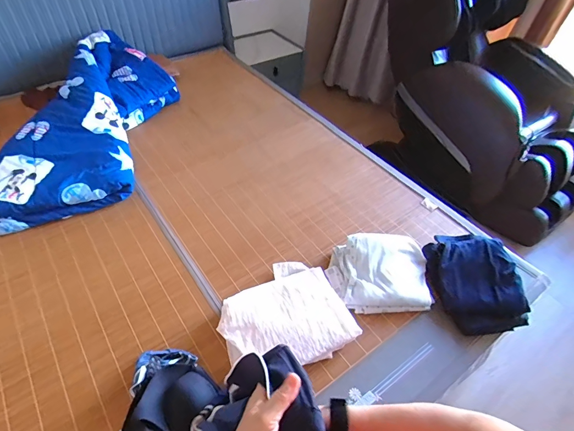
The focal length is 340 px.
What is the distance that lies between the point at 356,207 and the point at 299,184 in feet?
0.743

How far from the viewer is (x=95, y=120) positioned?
127.2cm

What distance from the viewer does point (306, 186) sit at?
1.302m

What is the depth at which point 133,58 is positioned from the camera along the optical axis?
1.633m

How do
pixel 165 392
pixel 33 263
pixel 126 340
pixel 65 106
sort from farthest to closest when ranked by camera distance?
pixel 65 106, pixel 33 263, pixel 126 340, pixel 165 392

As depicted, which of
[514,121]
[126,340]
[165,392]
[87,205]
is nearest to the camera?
[165,392]

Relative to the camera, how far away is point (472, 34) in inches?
88.91

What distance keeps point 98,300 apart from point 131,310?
102mm

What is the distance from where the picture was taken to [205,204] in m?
1.221

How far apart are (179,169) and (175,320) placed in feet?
2.174

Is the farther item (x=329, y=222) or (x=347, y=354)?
(x=329, y=222)

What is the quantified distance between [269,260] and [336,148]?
0.647 meters

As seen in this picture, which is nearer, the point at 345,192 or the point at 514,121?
the point at 345,192

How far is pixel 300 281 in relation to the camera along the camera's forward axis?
0.971 m

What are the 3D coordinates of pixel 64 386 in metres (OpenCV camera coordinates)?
(-0.534, 0.411, 0.772)

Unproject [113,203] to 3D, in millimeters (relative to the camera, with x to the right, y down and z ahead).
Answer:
(-615, -40, 1177)

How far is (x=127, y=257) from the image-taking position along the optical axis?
3.391ft

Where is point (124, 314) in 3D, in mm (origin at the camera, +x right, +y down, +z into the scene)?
(-450, 275, 910)

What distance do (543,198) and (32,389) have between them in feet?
8.139

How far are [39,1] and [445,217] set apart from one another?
2.038 m

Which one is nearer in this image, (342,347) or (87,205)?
(342,347)

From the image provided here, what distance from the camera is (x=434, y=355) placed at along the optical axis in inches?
38.43

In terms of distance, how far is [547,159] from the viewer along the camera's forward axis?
1.855m
